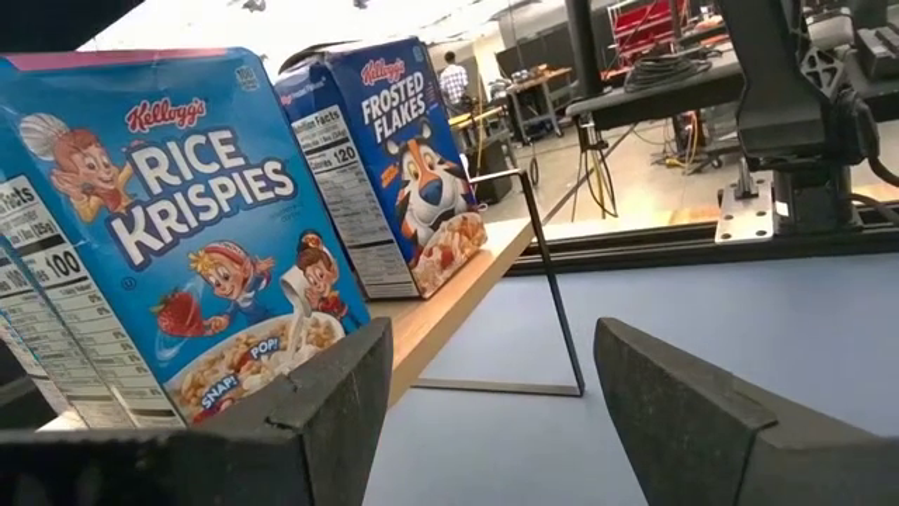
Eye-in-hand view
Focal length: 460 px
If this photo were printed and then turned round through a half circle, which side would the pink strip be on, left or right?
Right
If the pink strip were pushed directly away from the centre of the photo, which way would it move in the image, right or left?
Left
